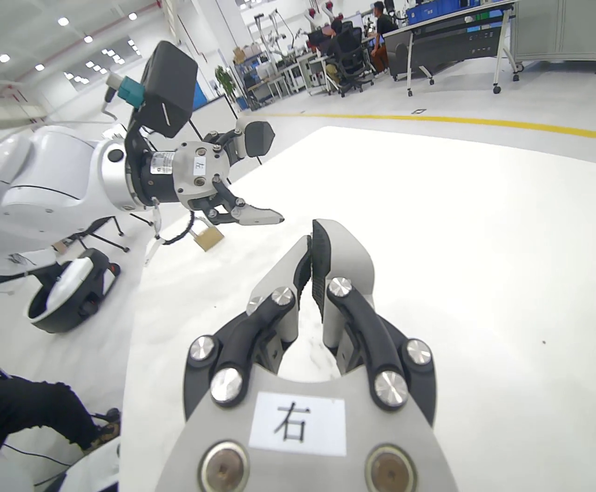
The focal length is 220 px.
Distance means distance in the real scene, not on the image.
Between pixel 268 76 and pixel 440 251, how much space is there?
20.783ft

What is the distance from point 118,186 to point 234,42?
595.7cm

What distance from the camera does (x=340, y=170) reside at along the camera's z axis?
42.9 cm

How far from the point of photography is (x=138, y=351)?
302mm

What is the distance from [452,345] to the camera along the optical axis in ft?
0.516

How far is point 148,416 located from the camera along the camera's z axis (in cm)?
21.8

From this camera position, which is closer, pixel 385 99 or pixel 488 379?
pixel 488 379

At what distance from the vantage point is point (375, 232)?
27.4 centimetres

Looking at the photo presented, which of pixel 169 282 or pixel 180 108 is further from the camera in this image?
pixel 169 282

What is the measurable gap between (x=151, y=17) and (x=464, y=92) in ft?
21.051

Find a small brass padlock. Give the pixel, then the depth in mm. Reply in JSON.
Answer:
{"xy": [207, 237], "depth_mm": 420}

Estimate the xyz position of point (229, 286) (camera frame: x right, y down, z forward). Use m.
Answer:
(-0.095, 0.079, 0.317)

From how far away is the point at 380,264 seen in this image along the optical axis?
23.6 cm

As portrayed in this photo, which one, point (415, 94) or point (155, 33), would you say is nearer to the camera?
point (415, 94)

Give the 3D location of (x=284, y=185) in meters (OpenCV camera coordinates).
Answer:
(-0.026, -0.098, 0.483)

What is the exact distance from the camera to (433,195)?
0.914ft

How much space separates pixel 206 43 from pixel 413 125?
17.958 ft

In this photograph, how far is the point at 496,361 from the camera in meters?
0.139
